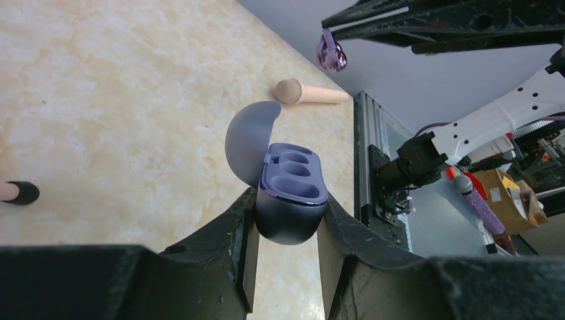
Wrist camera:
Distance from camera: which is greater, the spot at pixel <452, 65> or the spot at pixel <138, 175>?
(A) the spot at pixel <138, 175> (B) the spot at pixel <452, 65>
B
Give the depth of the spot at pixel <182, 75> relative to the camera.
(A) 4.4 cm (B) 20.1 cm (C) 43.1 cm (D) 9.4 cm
C
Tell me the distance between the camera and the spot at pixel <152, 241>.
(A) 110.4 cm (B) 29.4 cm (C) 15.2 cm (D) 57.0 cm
B
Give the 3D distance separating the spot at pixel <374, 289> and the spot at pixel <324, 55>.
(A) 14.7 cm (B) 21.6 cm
A
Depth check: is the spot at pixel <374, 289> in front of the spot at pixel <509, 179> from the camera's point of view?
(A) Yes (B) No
A
